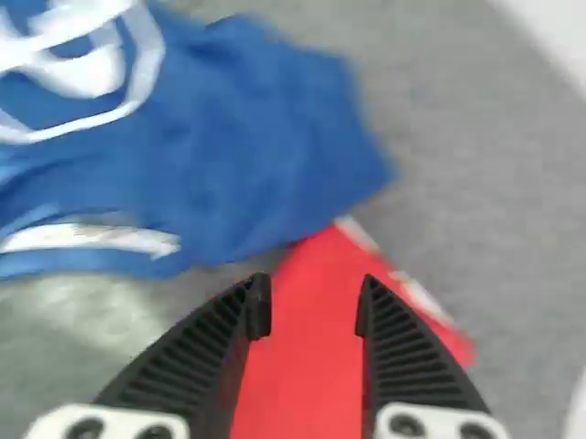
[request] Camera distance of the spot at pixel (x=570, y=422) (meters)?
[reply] 0.426 m, roughly.
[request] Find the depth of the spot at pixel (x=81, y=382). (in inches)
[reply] I'd say 9.5 in.
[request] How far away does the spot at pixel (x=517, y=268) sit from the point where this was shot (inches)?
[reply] 15.0 in from the camera.
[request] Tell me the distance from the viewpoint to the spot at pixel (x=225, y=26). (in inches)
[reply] That's 10.4 in.
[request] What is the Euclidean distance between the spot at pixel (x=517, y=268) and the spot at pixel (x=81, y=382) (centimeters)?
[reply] Best guess: 35.9 cm.
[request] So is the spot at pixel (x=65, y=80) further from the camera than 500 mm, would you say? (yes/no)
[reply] no
